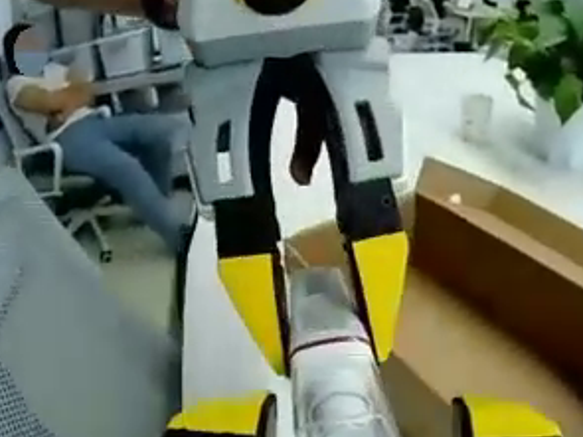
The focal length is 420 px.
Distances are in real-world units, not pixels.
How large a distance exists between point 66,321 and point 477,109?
75.5cm

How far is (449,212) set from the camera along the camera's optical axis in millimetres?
382

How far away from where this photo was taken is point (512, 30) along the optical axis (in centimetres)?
58.1

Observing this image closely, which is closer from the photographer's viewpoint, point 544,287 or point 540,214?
point 544,287

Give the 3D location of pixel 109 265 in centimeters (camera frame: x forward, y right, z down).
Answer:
(195.8, -92.1, 24.1)

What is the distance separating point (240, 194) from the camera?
0.528 feet

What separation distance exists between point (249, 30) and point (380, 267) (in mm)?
100

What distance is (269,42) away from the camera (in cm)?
15.3

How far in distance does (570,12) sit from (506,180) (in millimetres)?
292

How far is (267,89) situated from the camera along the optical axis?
0.584 ft

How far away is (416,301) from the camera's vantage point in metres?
0.399

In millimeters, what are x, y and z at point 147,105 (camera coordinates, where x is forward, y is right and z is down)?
(3325, -1252, -932)

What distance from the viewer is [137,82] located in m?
2.160

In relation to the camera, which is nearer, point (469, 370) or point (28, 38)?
point (469, 370)

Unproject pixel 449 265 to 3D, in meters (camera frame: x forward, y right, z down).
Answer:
(0.401, 0.159, 0.050)

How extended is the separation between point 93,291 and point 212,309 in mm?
141

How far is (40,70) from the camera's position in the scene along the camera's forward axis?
1.799m

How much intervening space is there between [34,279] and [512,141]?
81.3cm

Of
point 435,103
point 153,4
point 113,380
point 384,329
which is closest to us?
point 384,329

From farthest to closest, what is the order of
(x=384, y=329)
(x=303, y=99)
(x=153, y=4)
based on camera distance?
1. (x=153, y=4)
2. (x=303, y=99)
3. (x=384, y=329)

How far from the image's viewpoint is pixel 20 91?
1572 millimetres

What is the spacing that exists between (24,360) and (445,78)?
4.398 feet

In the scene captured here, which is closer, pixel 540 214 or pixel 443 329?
pixel 443 329
